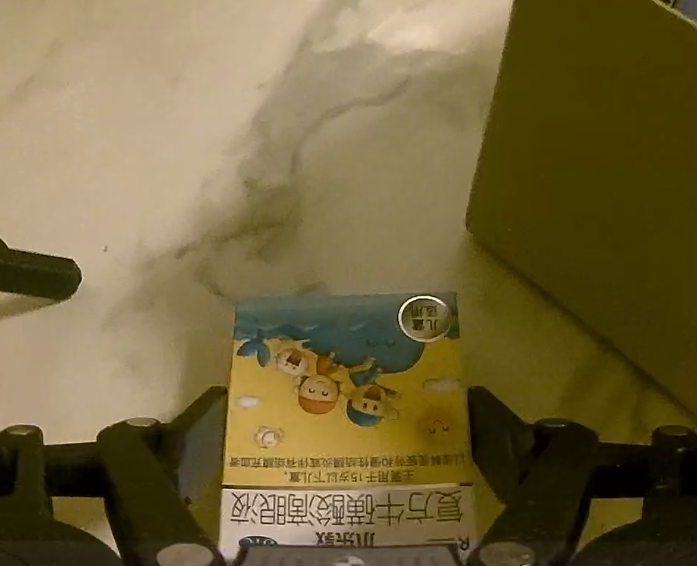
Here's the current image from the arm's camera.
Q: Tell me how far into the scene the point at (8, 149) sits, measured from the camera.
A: ~23.1 cm
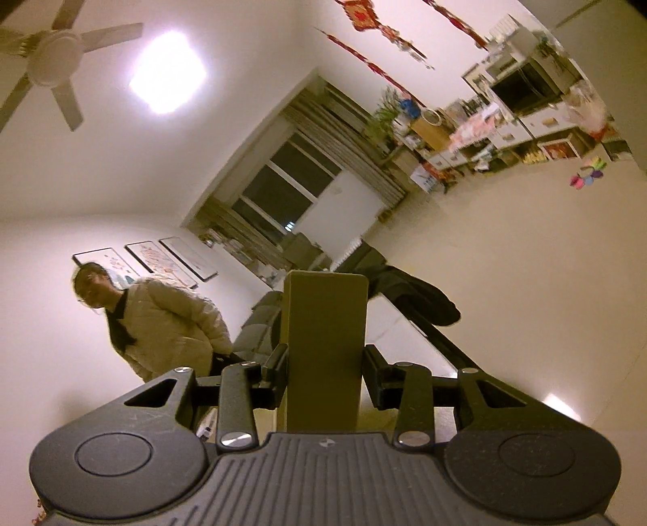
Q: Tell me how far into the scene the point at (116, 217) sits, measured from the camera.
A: ~264.0 cm
